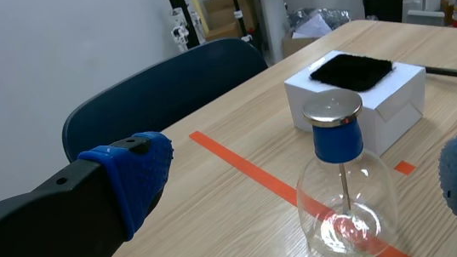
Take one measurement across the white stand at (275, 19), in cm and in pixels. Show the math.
Actual size ≈ 16.6 cm
Opposite edges: (265, 21), (287, 17)
Size in pixels = √((287 − 265)² + (21 − 17)²) = 22 px
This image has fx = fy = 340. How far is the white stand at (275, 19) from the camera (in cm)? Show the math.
Distance from the camera = focal length × actual size ÷ size in pixels = 340 × 16.6 ÷ 22 = 256.5 cm
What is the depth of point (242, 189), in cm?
43.9
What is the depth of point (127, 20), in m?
1.53
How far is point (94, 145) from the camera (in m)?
0.59
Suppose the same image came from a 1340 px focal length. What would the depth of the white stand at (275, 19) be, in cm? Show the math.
Distance from the camera = focal length × actual size ÷ size in pixels = 1340 × 16.6 ÷ 22 = 1011.1 cm
